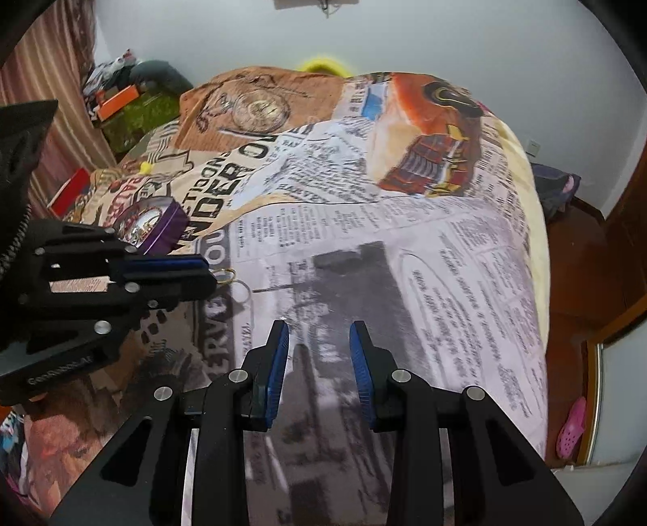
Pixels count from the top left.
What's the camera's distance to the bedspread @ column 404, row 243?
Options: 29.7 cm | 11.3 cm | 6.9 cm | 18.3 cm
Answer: 18.3 cm
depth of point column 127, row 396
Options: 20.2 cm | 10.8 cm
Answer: 10.8 cm
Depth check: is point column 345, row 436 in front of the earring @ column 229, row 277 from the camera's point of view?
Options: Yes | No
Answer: Yes
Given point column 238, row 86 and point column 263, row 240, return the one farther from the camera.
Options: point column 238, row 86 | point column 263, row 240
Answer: point column 238, row 86
